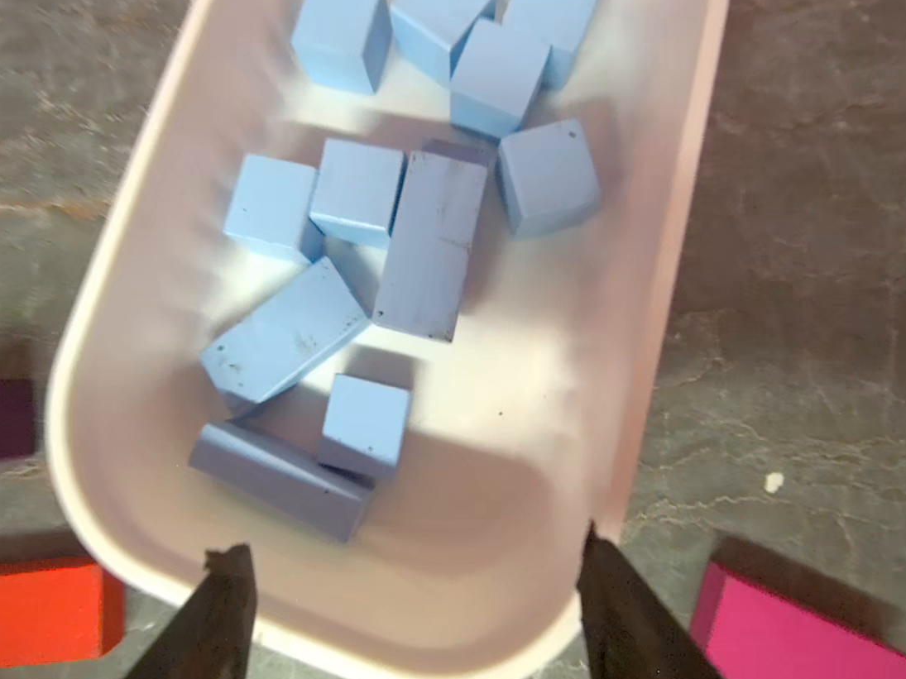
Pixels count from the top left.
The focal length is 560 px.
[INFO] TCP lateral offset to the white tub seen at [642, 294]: 6 centimeters right
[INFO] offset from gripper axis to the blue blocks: 2 centimeters left, 2 centimeters up
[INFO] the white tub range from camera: 16 centimeters
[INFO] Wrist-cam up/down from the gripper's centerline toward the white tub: Up
